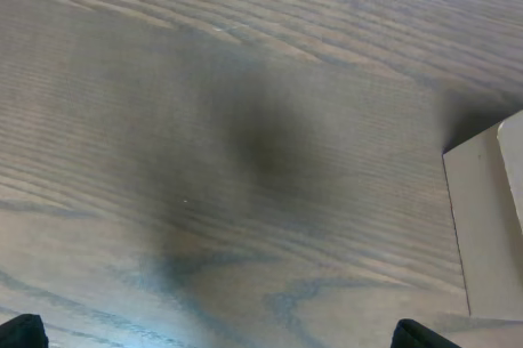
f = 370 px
lateral offset of the cardboard at x=513, y=167 from the gripper fingers (centimeters)? Reply in plain English.
Answer:
Laterally, the cardboard at x=513, y=167 lies away from the gripper tips by 19.4 cm to the right.
How far forward along the gripper's axis does the cardboard at x=513, y=167 sit relative to the gripper's fingertips (centimeters)? Reply in plain English.
Answer:
Moving straight along its axis, the tool tip reaches the level of the cardboard at x=513, y=167 after 15.5 cm.
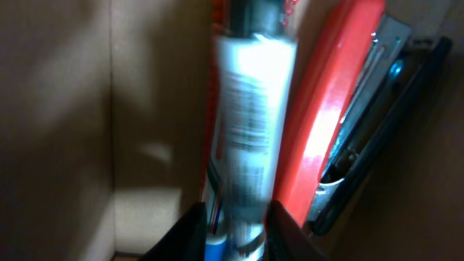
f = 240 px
lateral offset of the orange box cutter at x=316, y=111 from the gripper fingers (centimeters)? Reply in plain English.
Answer:
Laterally, the orange box cutter at x=316, y=111 lies away from the gripper tips by 3.1 cm to the right.
How far forward along the gripper's axis does the orange box cutter at x=316, y=111 sit relative to the gripper's fingertips (centimeters)? Reply in plain English.
Answer:
Moving straight along its axis, the tool tip reaches the level of the orange box cutter at x=316, y=111 after 1.0 cm.
